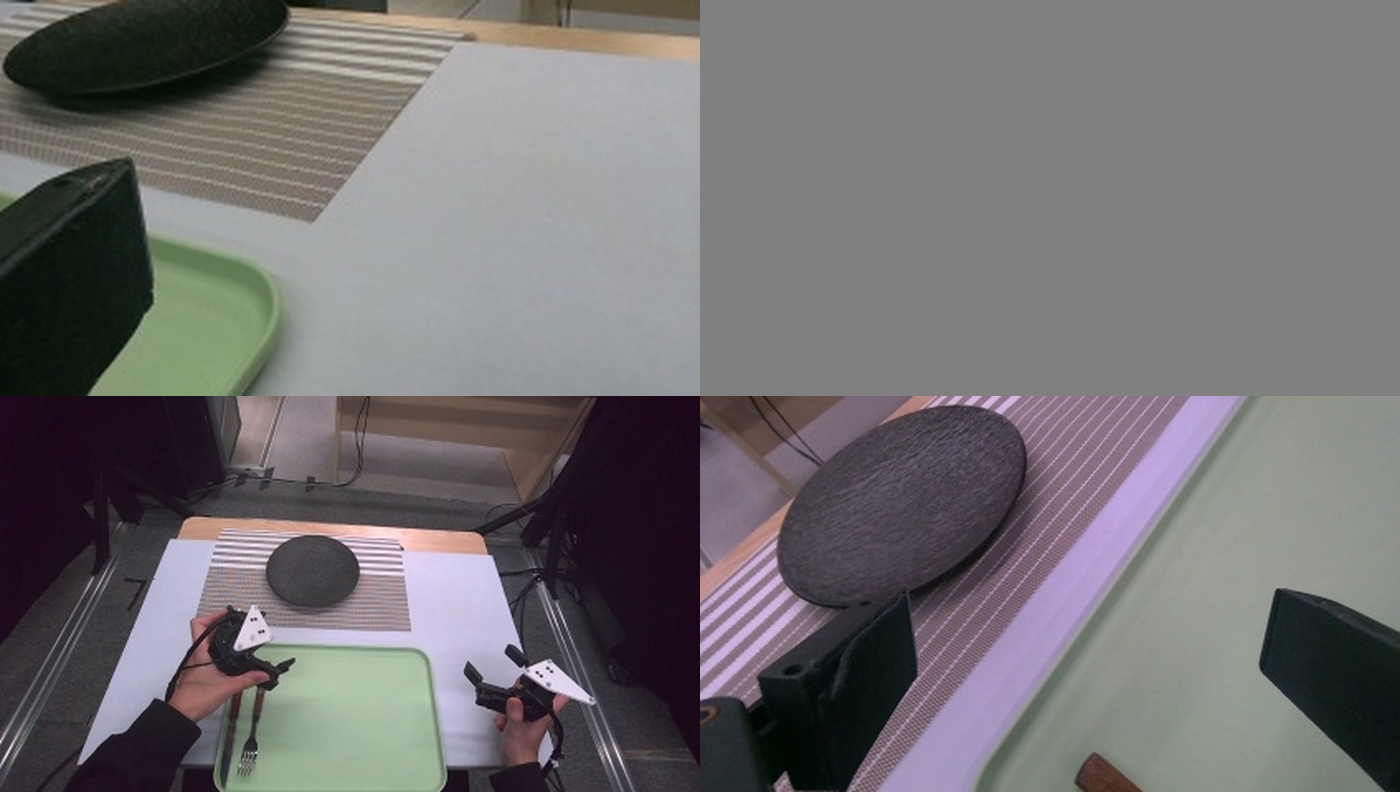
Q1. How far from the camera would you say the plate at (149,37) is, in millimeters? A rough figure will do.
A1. approximately 471 millimeters

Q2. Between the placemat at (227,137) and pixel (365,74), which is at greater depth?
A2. pixel (365,74)

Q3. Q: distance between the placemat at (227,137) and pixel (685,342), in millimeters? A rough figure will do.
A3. approximately 259 millimeters

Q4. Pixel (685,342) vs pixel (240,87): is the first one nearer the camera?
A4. yes

